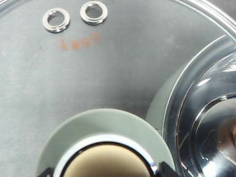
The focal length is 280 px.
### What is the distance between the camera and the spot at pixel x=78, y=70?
The spot at pixel x=78, y=70 sits 16.1 in from the camera.

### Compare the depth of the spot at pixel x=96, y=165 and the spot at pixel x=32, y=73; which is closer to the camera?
Weighing the spot at pixel x=96, y=165 against the spot at pixel x=32, y=73 for camera distance, the nearer is the spot at pixel x=96, y=165.

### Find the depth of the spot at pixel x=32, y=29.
The spot at pixel x=32, y=29 appears at a camera distance of 15.6 in.

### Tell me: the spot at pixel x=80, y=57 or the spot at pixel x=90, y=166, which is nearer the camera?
Comparing the spot at pixel x=80, y=57 with the spot at pixel x=90, y=166, the nearer to the camera is the spot at pixel x=90, y=166.

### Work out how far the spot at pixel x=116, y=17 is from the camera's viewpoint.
The spot at pixel x=116, y=17 has a depth from the camera of 16.1 in.

